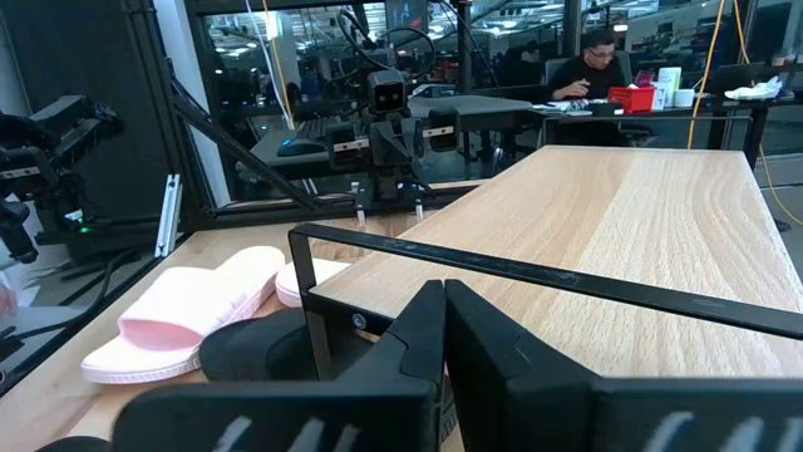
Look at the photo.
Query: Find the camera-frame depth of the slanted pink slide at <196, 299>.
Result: 39.5 centimetres
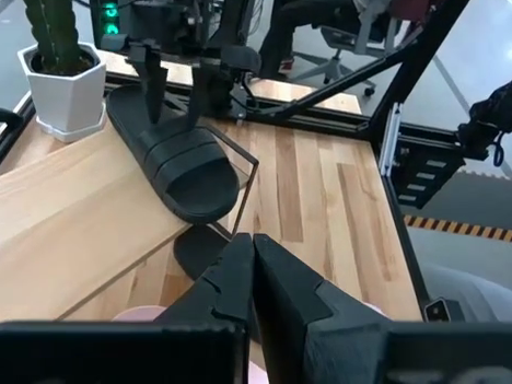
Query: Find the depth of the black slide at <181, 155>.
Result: 41.6 centimetres
